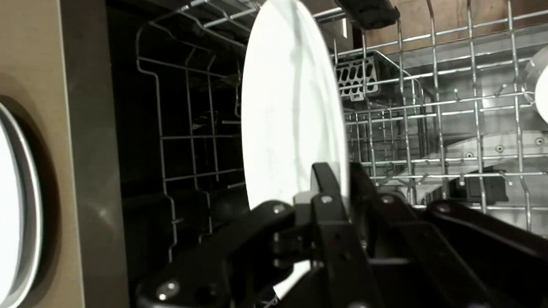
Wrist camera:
Question: Give the depth of the spot at pixel column 133, row 218 relative to the camera. I need it in meters.
Answer: approximately 0.409m

Question: Give the depth of the spot at pixel column 513, row 142 relative to the camera. I need it in meters.
Answer: approximately 0.414m

Question: Give the depth of the spot at pixel column 77, row 239 relative to the camera. I need it in meters.
Answer: approximately 0.271m

Question: Give the depth of the spot at pixel column 188, row 83 relative to the camera. I need it in meters.
Answer: approximately 0.511m

Question: Give the depth of the spot at pixel column 194, row 162 relative to the camera. I need it in meters.
Answer: approximately 0.508m

Question: Give the depth of the spot at pixel column 499, row 156 relative to the camera. I need it in meters.
Answer: approximately 0.407m

Question: What is the depth value of the spot at pixel column 460, row 191 in meters?
Answer: approximately 0.440m

